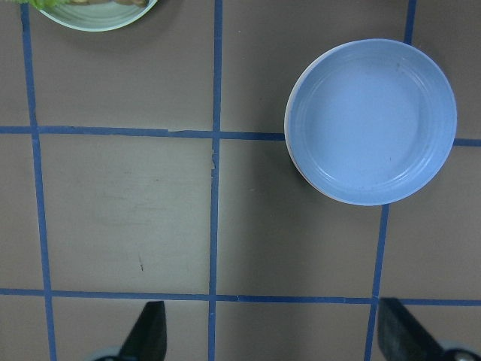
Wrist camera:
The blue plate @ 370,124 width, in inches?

In reality, the blue plate @ 370,124 is 8.3 in wide.

